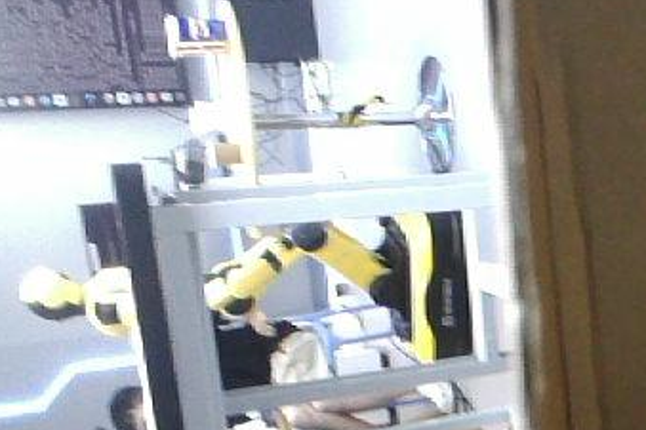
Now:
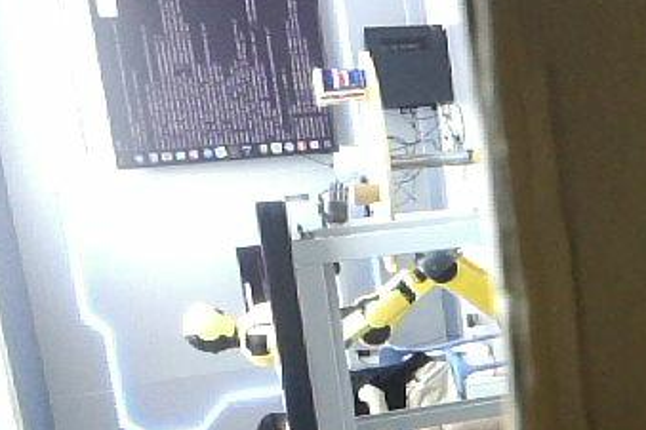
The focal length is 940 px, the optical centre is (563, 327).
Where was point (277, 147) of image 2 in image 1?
[124, 97]
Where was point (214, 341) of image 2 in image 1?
[58, 308]
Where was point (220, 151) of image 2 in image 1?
[59, 99]
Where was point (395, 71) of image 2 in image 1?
[257, 23]
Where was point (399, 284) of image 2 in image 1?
[264, 252]
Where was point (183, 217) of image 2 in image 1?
[18, 172]
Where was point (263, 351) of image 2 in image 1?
[114, 319]
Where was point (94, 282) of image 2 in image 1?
out of view
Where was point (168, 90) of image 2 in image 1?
out of view
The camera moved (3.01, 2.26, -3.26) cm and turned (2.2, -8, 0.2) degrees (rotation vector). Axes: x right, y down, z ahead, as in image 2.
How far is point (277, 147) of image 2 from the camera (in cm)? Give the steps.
Same point in image 1: (124, 97)
Lens distortion: small
With the camera's turn undone = (124, 97) rotated by (-2.2, 8, -0.2) degrees = (277, 147)
Disparity in x = 277 - 277 = 0 px, too small to triangulate
Estimated depth ~ 470.1 cm
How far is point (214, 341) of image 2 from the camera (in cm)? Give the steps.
Same point in image 1: (58, 308)
Lens distortion: small
With the camera's turn undone = (58, 308) rotated by (-2.2, 8, -0.2) degrees = (216, 346)
Disparity in y = 346 - 341 = 5 px, too small to triangulate
Estimated depth ~ 293.1 cm
